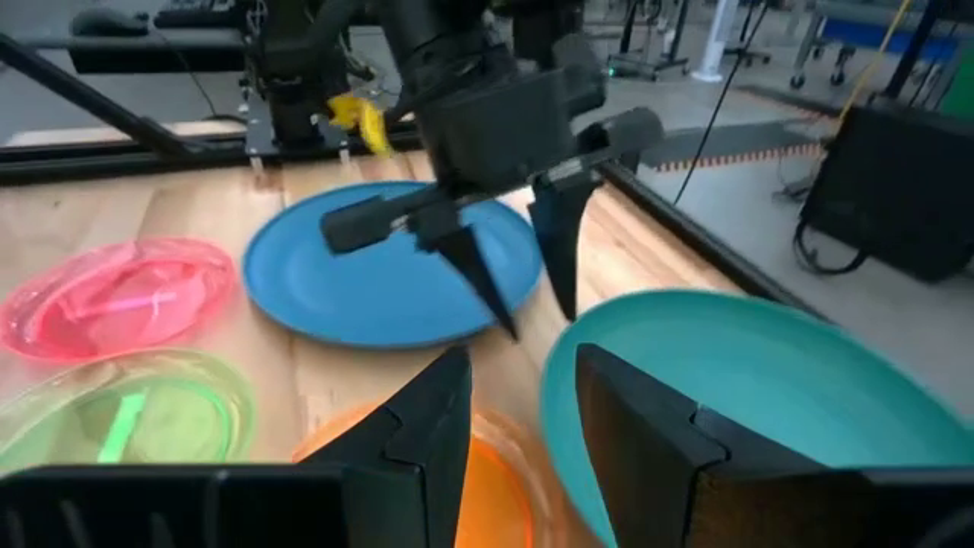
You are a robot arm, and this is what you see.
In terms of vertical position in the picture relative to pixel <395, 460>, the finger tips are further up.
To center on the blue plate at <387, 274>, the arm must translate left.
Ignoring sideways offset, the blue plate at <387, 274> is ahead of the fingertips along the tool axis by 0.305 m.
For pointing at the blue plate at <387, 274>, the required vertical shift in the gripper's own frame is down.
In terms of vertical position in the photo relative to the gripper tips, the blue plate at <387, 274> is further up.
